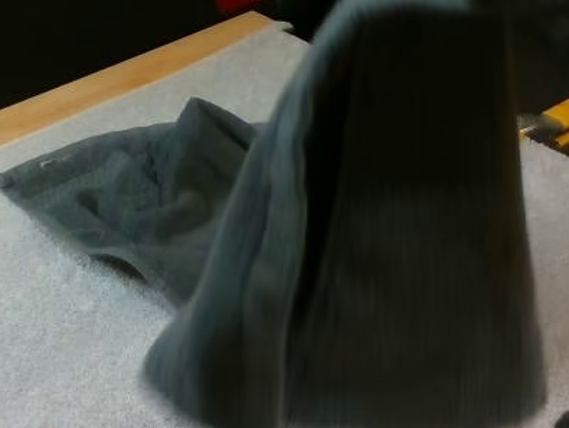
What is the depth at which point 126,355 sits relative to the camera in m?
0.540

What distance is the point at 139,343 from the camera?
0.548 meters

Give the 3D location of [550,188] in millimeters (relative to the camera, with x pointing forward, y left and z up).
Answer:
(704, -212, 20)

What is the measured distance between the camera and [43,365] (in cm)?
53.0

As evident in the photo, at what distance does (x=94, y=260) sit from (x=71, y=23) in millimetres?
581

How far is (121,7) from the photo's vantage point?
1148 millimetres

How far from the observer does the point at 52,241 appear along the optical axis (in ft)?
2.032

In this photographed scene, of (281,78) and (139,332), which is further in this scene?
(281,78)

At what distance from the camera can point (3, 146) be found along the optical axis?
0.705 meters

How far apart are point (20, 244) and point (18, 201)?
0.142 ft

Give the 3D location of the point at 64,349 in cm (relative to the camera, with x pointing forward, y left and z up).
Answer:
(54.2, 13.7, -8.4)

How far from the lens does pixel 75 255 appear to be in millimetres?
609

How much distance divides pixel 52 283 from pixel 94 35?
626 mm

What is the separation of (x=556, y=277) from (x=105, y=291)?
12.30 inches

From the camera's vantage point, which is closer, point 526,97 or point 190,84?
point 190,84

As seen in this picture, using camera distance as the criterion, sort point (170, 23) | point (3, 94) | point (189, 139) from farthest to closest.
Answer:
point (170, 23) > point (3, 94) > point (189, 139)

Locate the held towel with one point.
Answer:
(376, 238)

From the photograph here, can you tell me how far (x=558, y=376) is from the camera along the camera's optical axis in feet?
1.789
